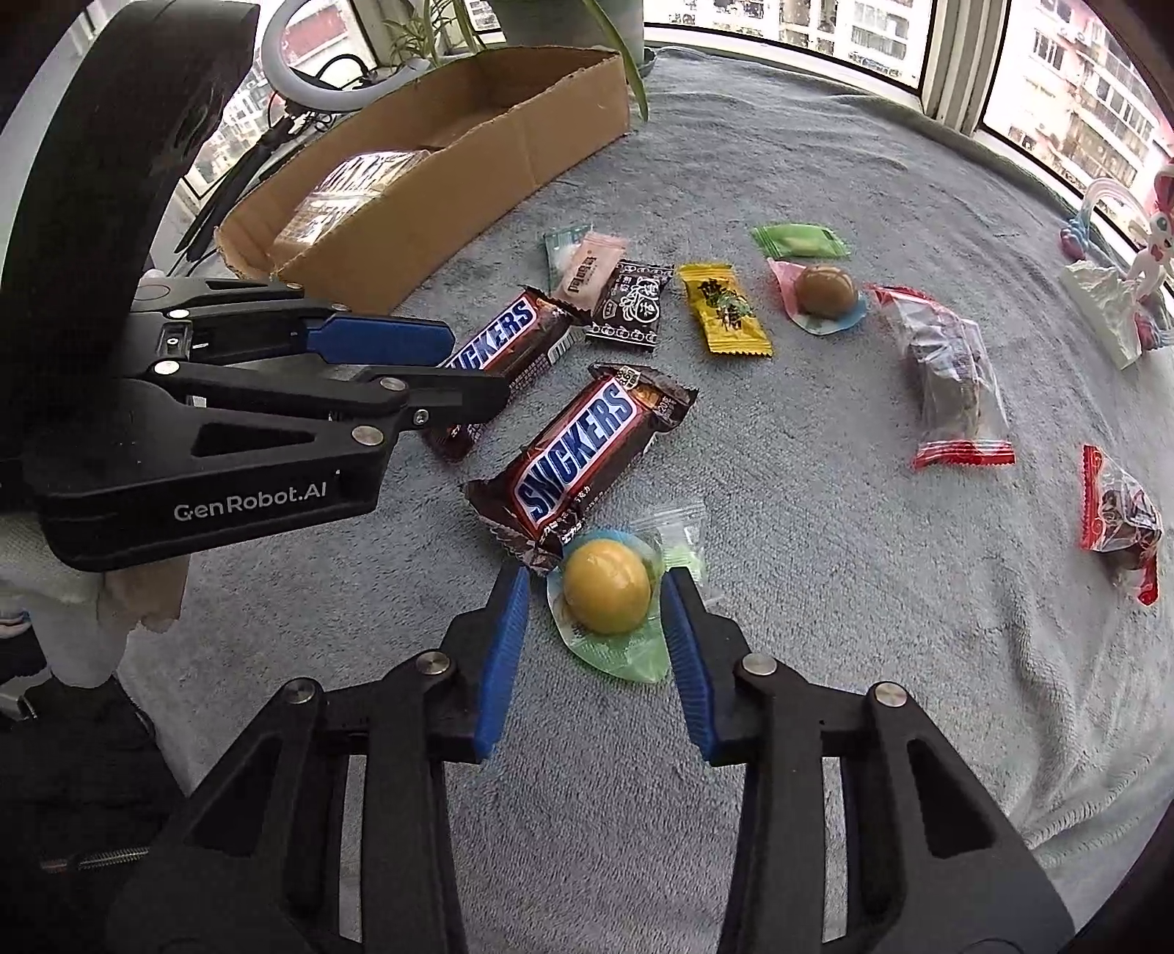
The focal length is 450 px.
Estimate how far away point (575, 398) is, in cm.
15.6
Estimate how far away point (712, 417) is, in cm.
16.0
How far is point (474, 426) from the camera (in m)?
0.165
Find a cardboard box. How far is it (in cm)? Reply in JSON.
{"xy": [507, 117], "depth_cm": 17.4}
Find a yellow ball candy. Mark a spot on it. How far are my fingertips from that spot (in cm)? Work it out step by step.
Where the fingertips would meet: at (593, 587), depth: about 12.9 cm
Yellow ball candy: at (605, 577), depth: about 12.7 cm
Ahead = object depth - fingertip depth = 12.7 - 12.9 = -0.2 cm
Right of the fingertips: about 0.3 cm
Down from the fingertips: about -0.3 cm
Total distance = sqrt(ahead^2 + right^2 + down^2) = sqrt((-0.2)^2 + 0.3^2 + (-0.3)^2) = 0.5 cm
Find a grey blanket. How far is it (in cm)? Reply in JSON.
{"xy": [952, 584], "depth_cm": 12.0}
